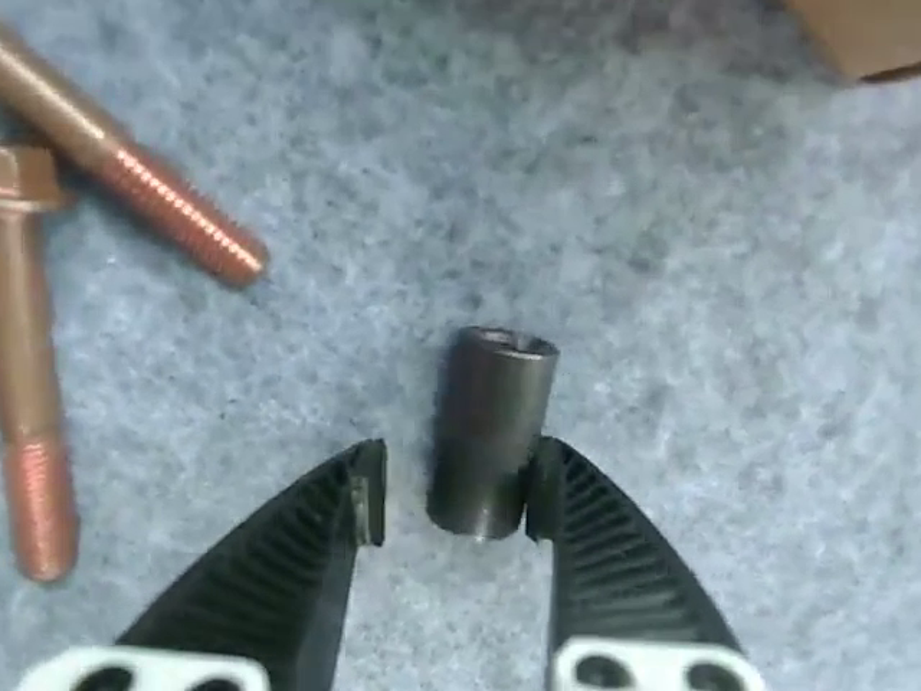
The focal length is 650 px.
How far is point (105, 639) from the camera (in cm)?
11.9
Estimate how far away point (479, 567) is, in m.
0.13
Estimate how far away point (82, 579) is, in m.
0.12
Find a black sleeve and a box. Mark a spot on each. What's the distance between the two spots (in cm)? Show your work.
Black sleeve: at (492, 423), depth: about 10.6 cm
Box: at (864, 29), depth: about 9.9 cm
Difference across the image: about 8.2 cm
Depth difference = 10.6 - 9.9 = 0.7 cm
Straight-line distance = sqrt(difference across the image^2 + depth difference^2) = sqrt(8.2^2 + 0.7^2) = 8.2 cm
